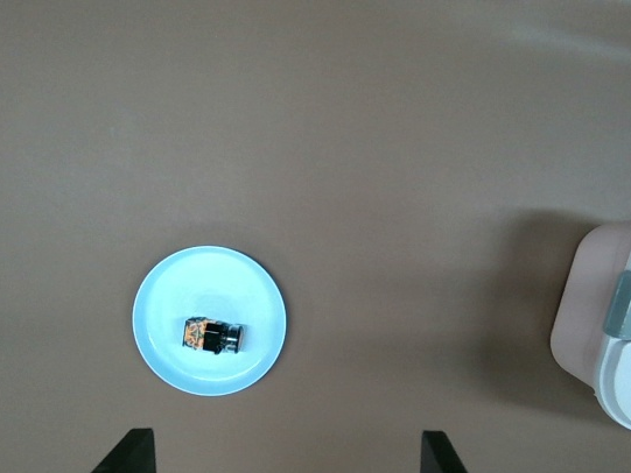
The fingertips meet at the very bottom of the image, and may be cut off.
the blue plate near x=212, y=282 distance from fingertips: 16.3 inches
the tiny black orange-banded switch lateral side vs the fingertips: left
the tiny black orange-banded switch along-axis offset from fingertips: 14.6 inches
